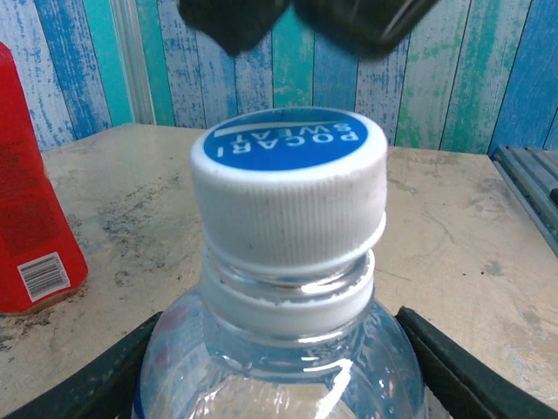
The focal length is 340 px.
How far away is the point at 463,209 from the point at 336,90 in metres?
0.35

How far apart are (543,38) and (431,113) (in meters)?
0.18

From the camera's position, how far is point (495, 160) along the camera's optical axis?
0.58 meters

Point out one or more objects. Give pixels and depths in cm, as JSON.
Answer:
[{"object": "Pocari Sweat bottle", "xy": [280, 375], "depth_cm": 6.6}]

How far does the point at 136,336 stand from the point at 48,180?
202 millimetres

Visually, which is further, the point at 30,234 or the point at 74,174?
the point at 74,174

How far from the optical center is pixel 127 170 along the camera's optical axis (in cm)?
48.8

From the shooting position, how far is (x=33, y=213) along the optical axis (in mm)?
220

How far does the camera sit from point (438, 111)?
0.60 m

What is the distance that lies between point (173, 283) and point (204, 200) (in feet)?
0.75

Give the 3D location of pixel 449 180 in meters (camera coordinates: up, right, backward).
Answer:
(0.040, 0.229, -0.460)

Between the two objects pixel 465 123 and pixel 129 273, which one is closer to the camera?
pixel 129 273

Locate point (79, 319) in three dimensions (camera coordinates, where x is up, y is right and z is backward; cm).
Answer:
(-7.7, -14.2, -23.8)

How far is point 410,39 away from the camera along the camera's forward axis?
0.56 m

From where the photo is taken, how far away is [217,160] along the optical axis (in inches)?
2.38

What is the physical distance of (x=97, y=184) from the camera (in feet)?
1.46

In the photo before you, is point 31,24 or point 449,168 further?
point 31,24

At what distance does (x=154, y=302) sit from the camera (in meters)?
0.25
